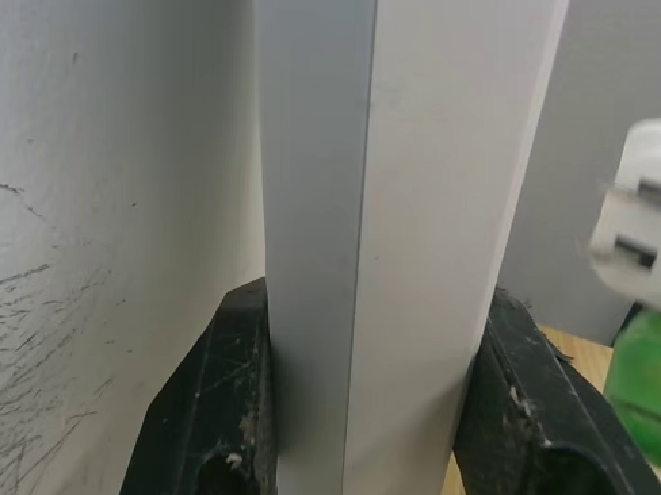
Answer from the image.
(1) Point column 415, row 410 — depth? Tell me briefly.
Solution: Point column 415, row 410 is at a depth of 0.073 meters.
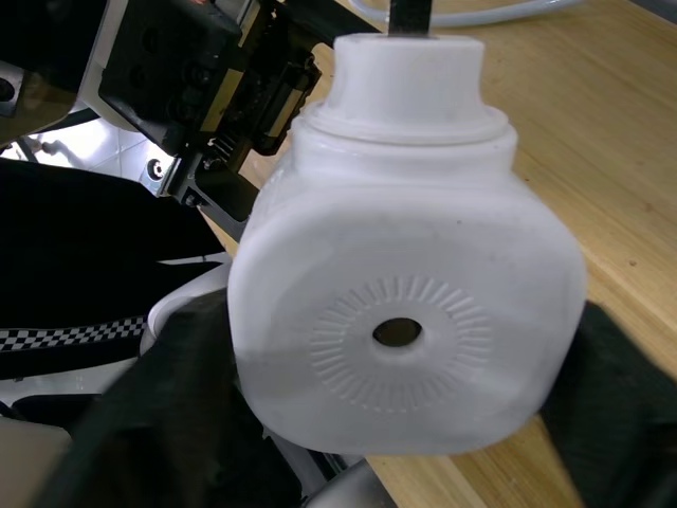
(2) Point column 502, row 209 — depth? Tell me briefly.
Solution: Point column 502, row 209 is at a depth of 0.061 meters.
